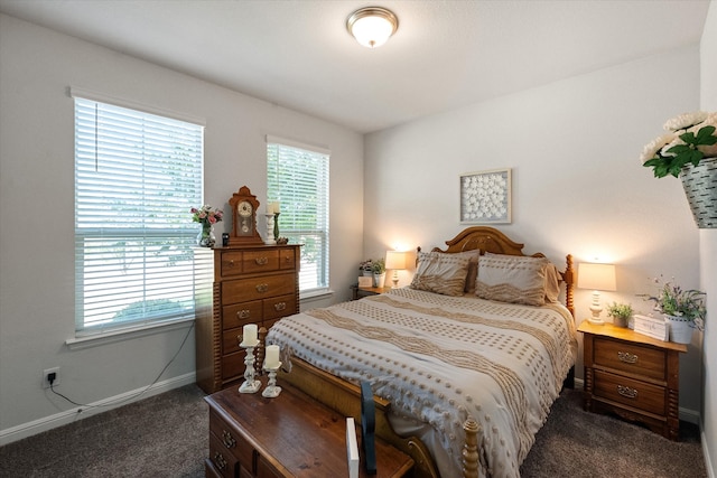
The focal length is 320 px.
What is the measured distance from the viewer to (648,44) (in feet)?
7.64

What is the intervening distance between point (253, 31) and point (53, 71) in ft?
4.60

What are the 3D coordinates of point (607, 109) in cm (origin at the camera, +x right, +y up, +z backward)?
(206, 108, -267)

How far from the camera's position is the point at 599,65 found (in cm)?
263

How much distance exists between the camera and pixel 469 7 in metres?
1.94

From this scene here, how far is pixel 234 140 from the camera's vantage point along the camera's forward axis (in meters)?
3.13

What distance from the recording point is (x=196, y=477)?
178 cm

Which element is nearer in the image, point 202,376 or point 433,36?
point 433,36

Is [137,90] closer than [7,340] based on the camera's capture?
No

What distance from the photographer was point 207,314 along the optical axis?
8.73ft

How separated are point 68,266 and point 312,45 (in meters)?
2.34

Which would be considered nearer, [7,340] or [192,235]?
[7,340]

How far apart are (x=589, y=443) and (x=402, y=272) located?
2387 mm

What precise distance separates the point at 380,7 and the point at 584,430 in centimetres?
302

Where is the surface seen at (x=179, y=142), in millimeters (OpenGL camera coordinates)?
(-1550, 836, -2795)

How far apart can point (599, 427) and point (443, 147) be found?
2.84 meters

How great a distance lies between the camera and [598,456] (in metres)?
1.91

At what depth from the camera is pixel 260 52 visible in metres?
2.43

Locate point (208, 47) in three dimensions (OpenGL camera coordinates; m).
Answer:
(-1.10, 1.41, -2.38)

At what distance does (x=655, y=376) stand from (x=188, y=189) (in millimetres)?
3783

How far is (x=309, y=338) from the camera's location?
1.89m
